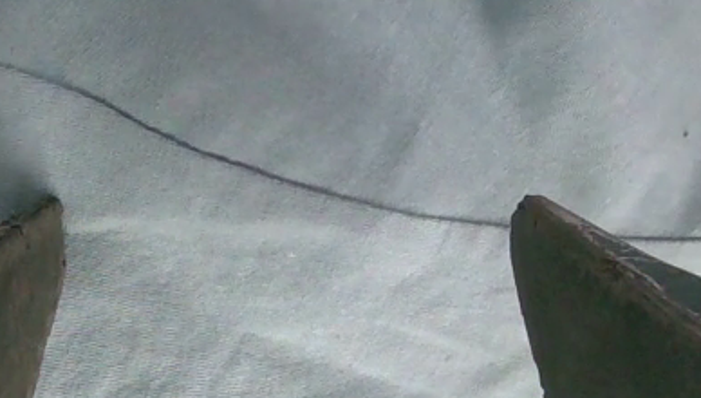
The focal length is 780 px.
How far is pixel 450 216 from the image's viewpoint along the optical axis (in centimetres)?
19.0

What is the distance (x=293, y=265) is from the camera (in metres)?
0.18

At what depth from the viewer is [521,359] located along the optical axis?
0.21 metres

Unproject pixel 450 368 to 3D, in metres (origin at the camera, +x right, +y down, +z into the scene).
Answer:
(0.025, 0.043, 0.206)

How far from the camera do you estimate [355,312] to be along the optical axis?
0.616 feet

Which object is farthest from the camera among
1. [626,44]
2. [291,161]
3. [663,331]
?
[626,44]

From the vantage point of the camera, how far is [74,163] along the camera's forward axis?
140mm

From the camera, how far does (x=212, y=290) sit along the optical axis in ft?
0.55

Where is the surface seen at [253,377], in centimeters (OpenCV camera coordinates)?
(-2.3, 4.0, 18.1)

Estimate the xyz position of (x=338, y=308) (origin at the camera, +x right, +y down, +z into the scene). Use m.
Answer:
(-0.003, 0.025, 0.185)

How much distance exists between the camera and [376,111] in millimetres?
171

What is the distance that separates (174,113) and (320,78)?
0.03m

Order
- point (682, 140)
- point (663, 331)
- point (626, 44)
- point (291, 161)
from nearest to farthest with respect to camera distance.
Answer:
point (663, 331), point (291, 161), point (626, 44), point (682, 140)

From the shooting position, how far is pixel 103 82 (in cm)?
13.7

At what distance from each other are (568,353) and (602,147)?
85 mm

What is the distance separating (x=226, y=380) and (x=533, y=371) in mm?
85

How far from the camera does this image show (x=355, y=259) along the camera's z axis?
18.3 cm

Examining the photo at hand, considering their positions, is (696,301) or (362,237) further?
(362,237)

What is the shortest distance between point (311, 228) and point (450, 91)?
0.04 m

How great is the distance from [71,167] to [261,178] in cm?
4.0

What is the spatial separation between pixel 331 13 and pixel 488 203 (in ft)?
0.21

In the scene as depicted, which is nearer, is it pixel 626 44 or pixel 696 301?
pixel 696 301

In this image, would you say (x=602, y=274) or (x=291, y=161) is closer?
(x=602, y=274)
